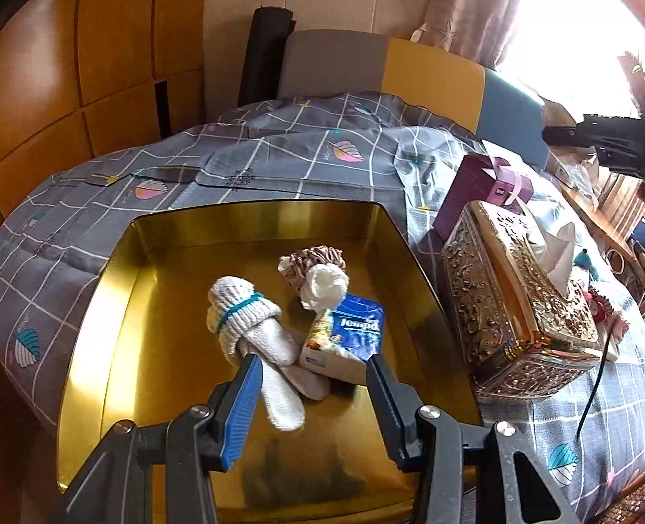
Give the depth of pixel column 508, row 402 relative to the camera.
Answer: 17.7 cm
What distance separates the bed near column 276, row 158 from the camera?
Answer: 45.8 cm
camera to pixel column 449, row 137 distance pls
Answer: 67.4 cm
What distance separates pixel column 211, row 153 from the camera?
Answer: 42.0 cm
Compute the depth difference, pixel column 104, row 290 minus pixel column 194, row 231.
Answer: -9.3 cm
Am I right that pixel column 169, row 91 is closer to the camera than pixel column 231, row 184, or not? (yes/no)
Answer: No
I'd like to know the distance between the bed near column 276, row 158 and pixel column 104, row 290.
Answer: 36.3 cm
